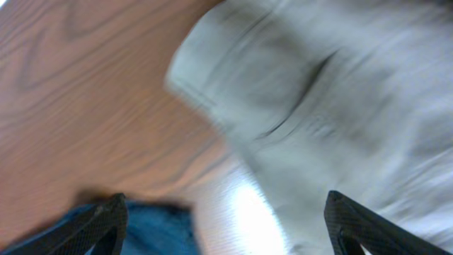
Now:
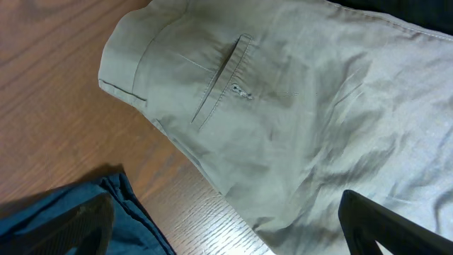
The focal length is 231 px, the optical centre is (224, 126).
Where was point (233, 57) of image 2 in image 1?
[321, 81]
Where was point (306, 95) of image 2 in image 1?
[400, 140]
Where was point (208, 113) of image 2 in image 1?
[278, 137]
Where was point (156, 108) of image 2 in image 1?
[224, 114]
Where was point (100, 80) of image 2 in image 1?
[174, 76]
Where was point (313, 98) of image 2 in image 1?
[408, 144]
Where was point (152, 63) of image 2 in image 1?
[229, 73]
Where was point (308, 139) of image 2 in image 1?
[384, 185]
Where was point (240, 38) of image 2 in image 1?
[336, 56]
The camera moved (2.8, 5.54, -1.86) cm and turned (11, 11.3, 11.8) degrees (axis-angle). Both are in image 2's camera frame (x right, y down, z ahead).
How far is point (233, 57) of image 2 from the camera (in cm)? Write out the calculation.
In image 1: (321, 81)
Lens distortion: small
Without the rotation = (321, 81) rotated by (-11, -11.3, -11.8) degrees = (264, 114)
Disparity in y = 114 - 57 = 57 px
Pixels from centre = 114 - 126 = -12 px
Depth = (focal length · move down - pixels from centre · move ahead) / disparity = (231 · 5.54 - (-12) · (-1.86)) / 57 = (1279.74 - 22.32) / 57 = 1257.42 / 57 = 22.1 cm
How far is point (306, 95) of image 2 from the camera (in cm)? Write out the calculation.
In image 1: (400, 140)
Lens distortion: small
Without the rotation = (400, 140) rotated by (-11, -11.3, -11.8) degrees = (342, 152)
Disparity in y = 152 - 95 = 57 px
Pixels from centre = 152 - 126 = 26 px
Depth = (focal length · move down - pixels from centre · move ahead) / disparity = (231 · 5.54 - 26 · (-1.86)) / 57 = (1279.74 - (-48.36)) / 57 = 1328.1 / 57 = 23.3 cm
